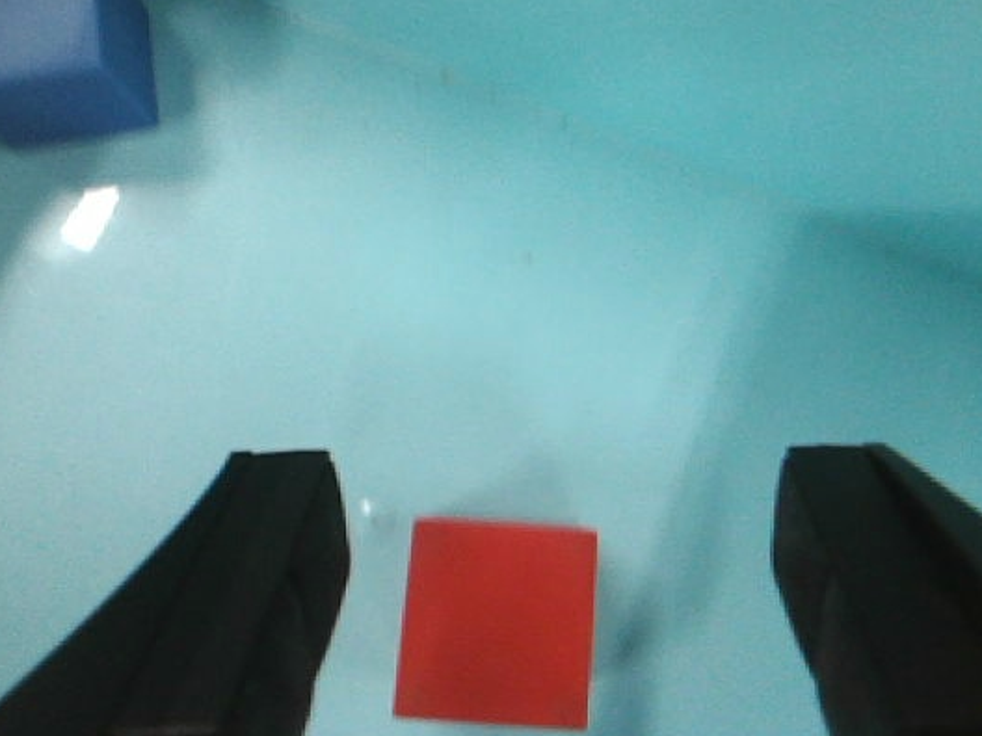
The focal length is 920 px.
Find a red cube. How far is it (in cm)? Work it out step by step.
Pixel: (499, 608)
Endpoints: (405, 615), (592, 630)
Apparent span = √((592 - 405)² + (630 - 615)²) = 188 px
Actual span ≈ 3.5 cm
Depth = focal length · actual span / apparent span = 920 · 3.5 / 188 = 17.1 cm
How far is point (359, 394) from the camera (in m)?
0.220
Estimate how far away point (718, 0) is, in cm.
16.9
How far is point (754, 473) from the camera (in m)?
0.219
